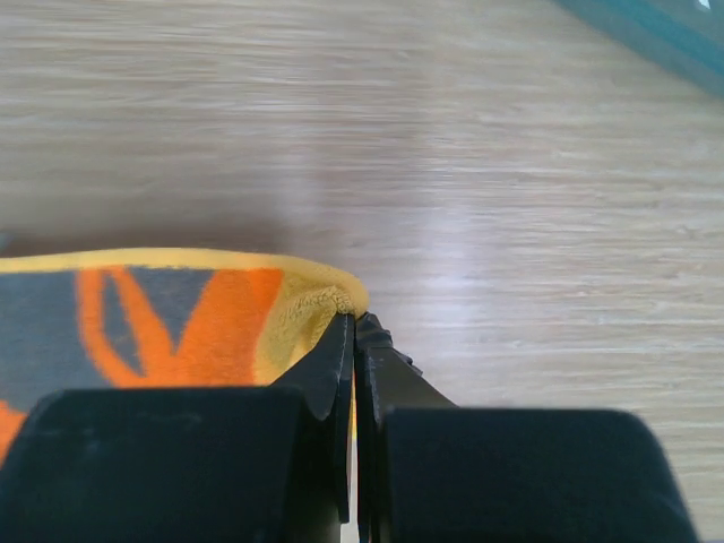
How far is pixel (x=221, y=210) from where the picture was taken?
around 30.1cm

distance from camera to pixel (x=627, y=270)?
around 32.6cm

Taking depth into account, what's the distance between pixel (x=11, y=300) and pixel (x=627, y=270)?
around 40.9cm

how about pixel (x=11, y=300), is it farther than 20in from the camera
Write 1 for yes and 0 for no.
0

